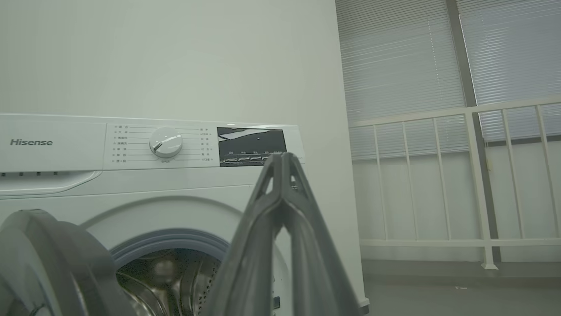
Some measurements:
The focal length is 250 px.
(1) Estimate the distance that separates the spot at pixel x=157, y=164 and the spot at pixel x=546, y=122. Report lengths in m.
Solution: 2.021 meters.
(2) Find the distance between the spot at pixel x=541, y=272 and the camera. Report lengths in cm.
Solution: 133.8 centimeters.
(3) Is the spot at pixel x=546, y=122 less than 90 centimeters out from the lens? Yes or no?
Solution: No.
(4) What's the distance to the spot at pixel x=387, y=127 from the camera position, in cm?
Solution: 171.2 centimeters.
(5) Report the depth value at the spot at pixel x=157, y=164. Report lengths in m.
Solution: 0.455 meters.
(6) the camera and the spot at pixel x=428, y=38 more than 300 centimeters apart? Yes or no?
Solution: No.
